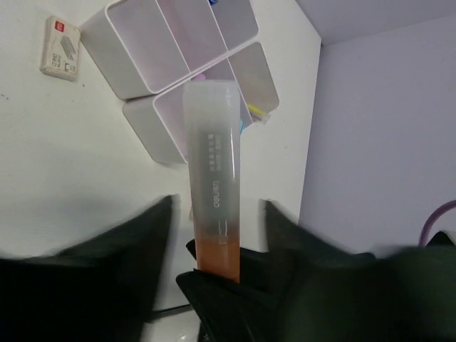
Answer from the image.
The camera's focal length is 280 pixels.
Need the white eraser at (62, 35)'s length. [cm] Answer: 5.7
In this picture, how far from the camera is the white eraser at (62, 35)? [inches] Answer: 11.2
